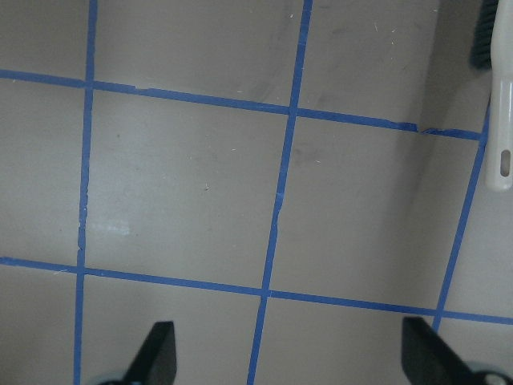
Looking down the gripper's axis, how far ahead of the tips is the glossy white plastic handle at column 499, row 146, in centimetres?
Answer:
Around 23.9 centimetres.
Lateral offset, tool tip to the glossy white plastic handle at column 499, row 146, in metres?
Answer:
0.238 metres to the right.
